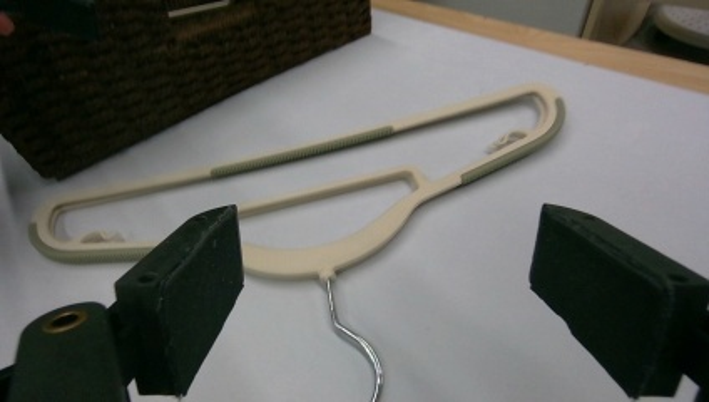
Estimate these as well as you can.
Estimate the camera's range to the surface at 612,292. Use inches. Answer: approx. 2.9 in
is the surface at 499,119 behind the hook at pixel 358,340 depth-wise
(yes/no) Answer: yes
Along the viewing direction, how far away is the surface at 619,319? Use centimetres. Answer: approx. 7.2 cm
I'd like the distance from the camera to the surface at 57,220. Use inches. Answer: approx. 11.0 in
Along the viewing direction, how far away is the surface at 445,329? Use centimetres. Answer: approx. 18.3 cm
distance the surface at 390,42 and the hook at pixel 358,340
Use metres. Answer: approx. 0.356 m
